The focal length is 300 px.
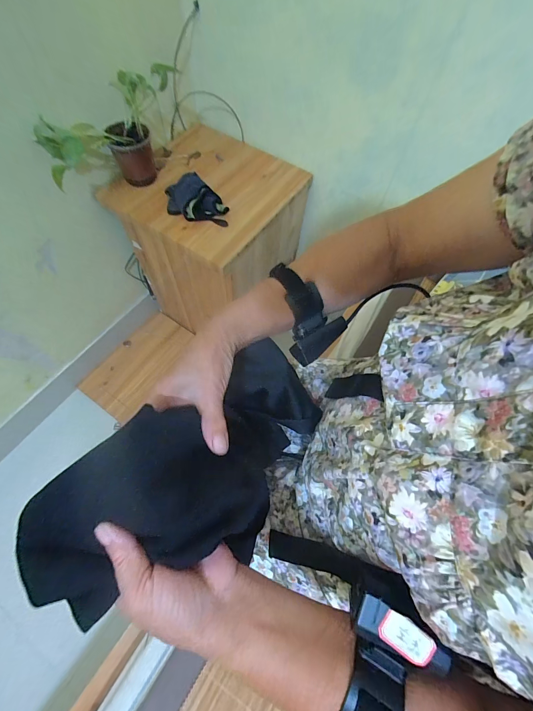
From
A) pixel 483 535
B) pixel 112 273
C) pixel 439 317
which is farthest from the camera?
pixel 112 273

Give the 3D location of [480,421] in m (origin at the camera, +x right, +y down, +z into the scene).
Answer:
(0.139, 0.043, 0.196)

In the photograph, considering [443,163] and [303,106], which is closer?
[443,163]

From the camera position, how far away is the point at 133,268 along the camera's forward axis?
3.214ft

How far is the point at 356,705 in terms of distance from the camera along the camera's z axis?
202 millimetres

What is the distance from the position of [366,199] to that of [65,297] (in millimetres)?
866

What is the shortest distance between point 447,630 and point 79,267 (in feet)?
3.233

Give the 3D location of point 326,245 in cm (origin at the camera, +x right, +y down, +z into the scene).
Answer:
(6.4, -11.8, 32.2)

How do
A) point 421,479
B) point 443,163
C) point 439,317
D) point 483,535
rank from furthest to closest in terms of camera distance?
point 443,163
point 439,317
point 421,479
point 483,535

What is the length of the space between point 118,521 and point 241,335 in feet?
0.624

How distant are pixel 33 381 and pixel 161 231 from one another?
23.27 inches

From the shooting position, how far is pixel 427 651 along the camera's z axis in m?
0.212

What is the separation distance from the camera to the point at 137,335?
112.0cm

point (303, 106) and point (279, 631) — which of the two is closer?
point (279, 631)

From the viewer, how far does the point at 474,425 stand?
198 mm

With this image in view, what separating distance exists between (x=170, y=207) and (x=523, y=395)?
75.7 cm

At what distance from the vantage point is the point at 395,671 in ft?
0.708

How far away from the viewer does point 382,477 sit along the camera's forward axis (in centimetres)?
23.6

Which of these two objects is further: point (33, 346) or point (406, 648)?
point (33, 346)

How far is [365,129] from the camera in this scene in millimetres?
665

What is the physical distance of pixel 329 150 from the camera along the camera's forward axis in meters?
0.736

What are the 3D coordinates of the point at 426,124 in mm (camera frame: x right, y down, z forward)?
(302, -435, 569)

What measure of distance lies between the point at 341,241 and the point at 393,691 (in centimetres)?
37.0
